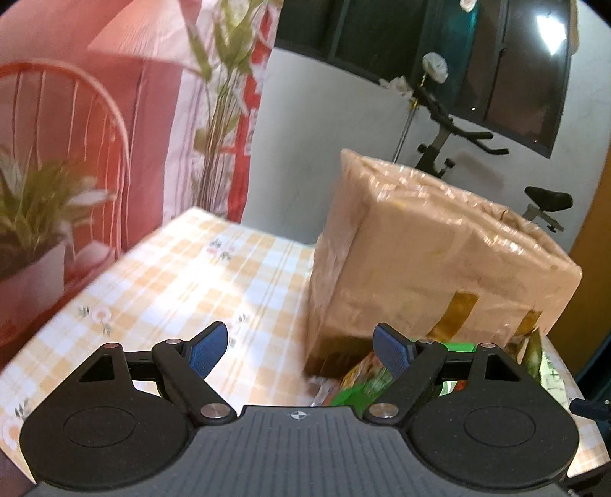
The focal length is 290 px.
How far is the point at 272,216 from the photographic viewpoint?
138.7 cm

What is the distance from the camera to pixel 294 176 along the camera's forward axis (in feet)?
4.377

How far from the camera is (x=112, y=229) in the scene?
411 millimetres

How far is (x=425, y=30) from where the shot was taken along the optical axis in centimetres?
130.9

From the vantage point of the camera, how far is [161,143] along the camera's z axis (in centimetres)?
45.6

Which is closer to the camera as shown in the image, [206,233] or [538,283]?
[538,283]

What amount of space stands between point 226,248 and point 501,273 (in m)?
0.425

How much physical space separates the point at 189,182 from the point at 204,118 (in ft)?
0.493

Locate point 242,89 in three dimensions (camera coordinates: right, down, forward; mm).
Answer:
(-145, -441, 640)

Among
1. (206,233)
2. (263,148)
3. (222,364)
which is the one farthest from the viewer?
(263,148)

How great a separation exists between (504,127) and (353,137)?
35.78 inches

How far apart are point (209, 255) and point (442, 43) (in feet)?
6.796

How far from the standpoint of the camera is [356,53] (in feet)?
4.133

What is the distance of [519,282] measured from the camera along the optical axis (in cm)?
21.2

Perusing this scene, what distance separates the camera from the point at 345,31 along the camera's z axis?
3.779ft

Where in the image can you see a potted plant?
(31,225)

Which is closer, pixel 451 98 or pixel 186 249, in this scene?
pixel 186 249

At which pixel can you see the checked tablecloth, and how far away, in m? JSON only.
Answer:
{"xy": [183, 282], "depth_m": 0.393}

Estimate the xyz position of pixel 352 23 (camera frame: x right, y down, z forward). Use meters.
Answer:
(0.296, -1.289, 1.143)
